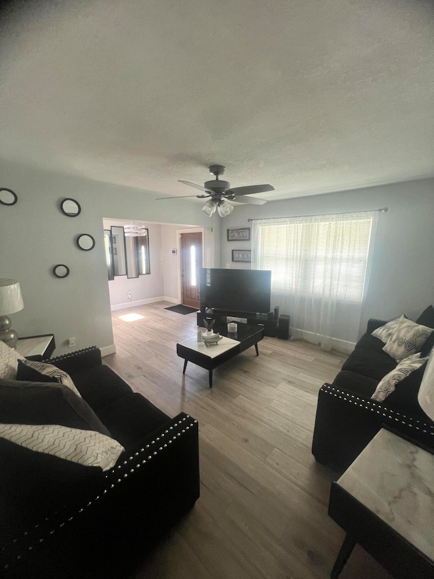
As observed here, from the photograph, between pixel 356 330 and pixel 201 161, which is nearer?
pixel 201 161

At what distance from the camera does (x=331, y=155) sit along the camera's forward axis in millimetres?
2041

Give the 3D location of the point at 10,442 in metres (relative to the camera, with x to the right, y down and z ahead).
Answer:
(-0.75, 0.56, 0.81)

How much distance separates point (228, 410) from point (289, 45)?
8.55ft

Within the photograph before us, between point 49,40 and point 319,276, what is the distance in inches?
149

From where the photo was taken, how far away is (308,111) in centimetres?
138

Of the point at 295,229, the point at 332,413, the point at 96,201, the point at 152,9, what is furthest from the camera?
the point at 295,229

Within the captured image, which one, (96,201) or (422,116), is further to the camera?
(96,201)

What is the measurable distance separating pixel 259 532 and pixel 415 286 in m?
3.21

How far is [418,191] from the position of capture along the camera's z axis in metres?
2.81

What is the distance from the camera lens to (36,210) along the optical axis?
2.59 meters

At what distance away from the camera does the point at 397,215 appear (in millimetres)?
2969

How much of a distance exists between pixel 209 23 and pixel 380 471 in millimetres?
1979

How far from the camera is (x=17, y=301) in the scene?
6.68 ft

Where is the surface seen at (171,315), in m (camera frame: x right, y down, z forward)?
(-1.11, 0.62, 5.40)

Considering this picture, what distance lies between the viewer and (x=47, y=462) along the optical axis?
0.81 meters

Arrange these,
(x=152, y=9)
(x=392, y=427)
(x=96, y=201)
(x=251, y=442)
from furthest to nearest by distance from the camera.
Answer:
(x=96, y=201)
(x=251, y=442)
(x=392, y=427)
(x=152, y=9)

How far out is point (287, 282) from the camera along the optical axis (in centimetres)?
413

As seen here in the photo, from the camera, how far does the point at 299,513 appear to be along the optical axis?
140cm

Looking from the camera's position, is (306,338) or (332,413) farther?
(306,338)

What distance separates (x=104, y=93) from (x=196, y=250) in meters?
4.54

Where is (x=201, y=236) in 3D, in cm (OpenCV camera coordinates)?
(-40, -131, 555)

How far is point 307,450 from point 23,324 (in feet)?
10.7
